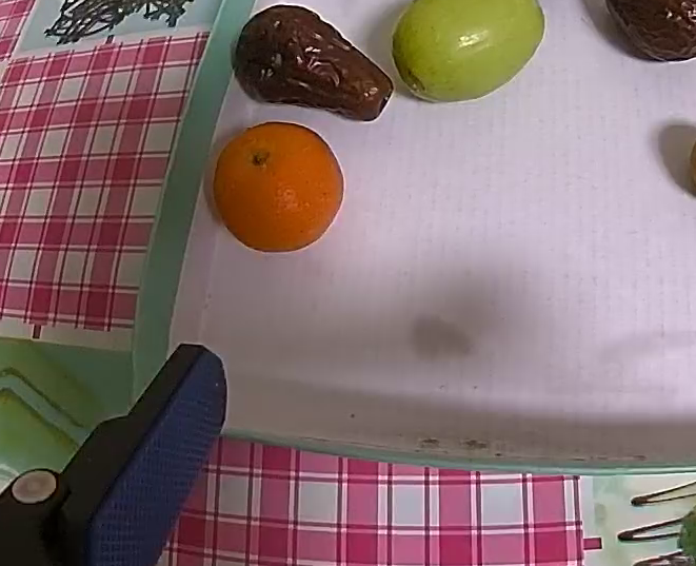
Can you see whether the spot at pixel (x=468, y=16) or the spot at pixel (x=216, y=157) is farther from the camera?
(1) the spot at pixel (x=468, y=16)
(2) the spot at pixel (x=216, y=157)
2

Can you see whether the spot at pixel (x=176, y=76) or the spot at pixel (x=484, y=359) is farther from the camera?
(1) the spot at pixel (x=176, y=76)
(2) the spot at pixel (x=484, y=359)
1

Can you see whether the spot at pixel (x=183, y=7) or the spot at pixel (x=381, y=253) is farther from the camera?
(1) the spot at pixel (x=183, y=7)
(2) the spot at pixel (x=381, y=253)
1

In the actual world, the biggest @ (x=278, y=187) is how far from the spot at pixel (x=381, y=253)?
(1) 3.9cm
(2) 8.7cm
1

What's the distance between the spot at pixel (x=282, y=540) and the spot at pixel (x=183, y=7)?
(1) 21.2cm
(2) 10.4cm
1

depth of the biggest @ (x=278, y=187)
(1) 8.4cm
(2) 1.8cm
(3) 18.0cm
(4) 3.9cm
3

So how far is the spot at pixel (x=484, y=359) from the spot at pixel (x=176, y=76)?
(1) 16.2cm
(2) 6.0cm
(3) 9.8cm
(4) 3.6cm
1

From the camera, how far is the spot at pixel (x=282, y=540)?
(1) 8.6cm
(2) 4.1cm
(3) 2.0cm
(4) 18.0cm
4

